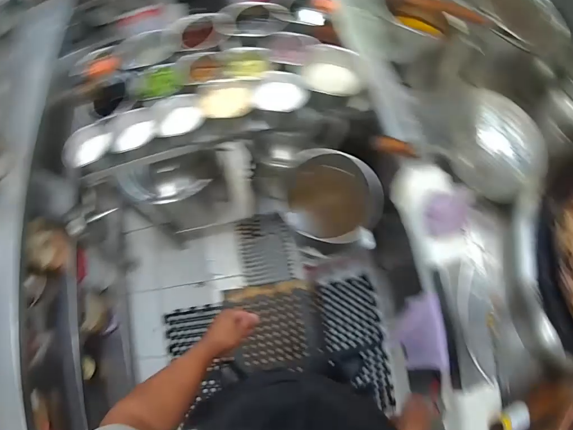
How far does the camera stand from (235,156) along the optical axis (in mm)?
1127

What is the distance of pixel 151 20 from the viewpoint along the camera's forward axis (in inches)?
68.91

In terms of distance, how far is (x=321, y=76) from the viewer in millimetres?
749

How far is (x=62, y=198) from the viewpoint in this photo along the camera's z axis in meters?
0.927

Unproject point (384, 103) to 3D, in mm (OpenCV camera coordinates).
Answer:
(239, -264, 775)

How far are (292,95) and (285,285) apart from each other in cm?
81.7

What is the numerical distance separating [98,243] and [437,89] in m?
1.260

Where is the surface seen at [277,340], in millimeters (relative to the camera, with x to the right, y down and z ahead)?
(-28, 497, 1312)

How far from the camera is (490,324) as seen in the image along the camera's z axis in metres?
0.579

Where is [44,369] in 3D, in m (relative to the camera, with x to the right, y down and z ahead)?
(-0.745, 0.494, 0.804)

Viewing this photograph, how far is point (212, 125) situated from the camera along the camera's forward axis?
785 millimetres

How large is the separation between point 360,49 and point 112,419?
929 millimetres

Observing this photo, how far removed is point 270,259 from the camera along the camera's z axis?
1404 mm

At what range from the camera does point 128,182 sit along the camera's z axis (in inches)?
42.83

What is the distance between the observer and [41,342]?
2.603 ft
